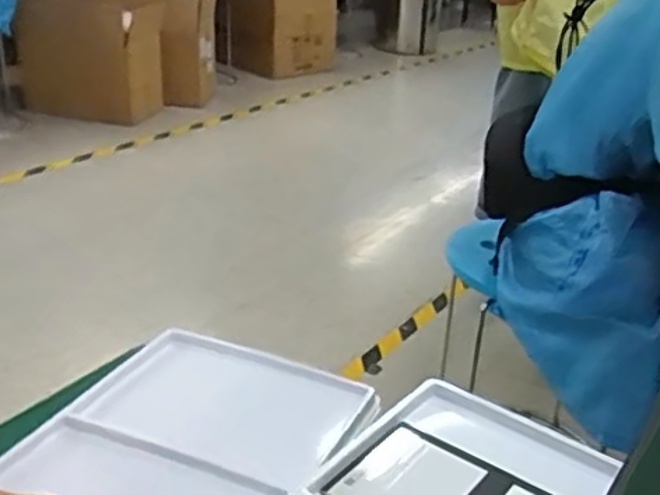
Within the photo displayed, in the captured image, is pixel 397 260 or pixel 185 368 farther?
pixel 397 260

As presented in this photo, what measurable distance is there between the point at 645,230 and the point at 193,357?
0.562m

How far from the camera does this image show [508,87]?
230.6 cm

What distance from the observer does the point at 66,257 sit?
2.343m

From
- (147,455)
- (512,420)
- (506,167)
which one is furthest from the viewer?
(506,167)

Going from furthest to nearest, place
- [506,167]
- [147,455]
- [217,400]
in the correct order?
[506,167]
[217,400]
[147,455]

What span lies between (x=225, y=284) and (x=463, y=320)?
74.8 cm

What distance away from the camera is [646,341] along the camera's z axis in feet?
3.180

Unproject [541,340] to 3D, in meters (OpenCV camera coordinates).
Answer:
(0.298, 0.131, 1.110)

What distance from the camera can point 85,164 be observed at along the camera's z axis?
287.0 cm

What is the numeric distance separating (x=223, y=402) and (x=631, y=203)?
21.49 inches

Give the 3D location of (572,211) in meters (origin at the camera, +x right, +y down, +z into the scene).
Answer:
(0.312, -0.046, 1.012)

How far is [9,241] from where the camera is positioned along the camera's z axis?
2337mm

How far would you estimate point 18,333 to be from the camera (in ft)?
6.370

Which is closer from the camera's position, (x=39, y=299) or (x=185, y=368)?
(x=185, y=368)

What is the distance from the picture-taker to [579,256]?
1.005 metres

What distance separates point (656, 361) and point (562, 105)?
1.142ft

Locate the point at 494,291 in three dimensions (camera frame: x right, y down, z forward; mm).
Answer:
(243, 65, 1173)

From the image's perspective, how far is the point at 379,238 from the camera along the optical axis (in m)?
2.578

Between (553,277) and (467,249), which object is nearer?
(553,277)

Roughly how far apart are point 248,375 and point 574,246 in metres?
0.459

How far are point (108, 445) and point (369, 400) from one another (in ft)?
0.771

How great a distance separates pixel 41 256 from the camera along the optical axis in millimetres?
2310
